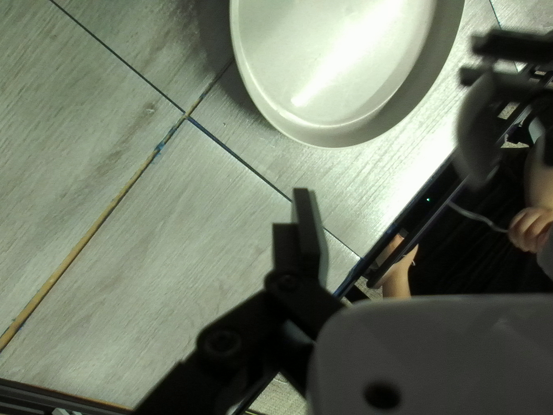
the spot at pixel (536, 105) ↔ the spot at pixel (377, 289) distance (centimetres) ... 37
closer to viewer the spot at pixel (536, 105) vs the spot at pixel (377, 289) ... spot at pixel (536, 105)
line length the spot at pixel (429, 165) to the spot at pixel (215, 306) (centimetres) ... 32
